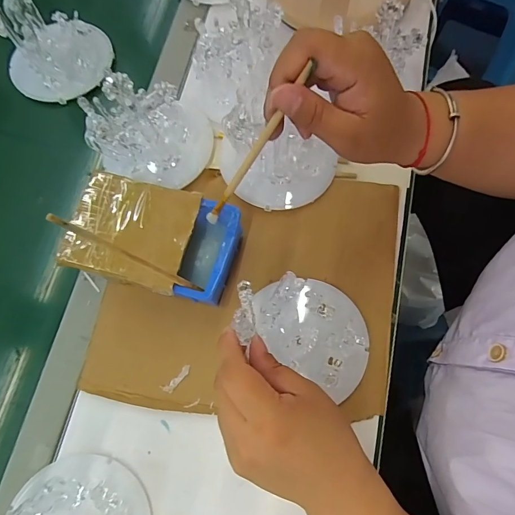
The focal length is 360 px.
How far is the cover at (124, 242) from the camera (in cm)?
33.9
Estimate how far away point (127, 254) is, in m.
0.281
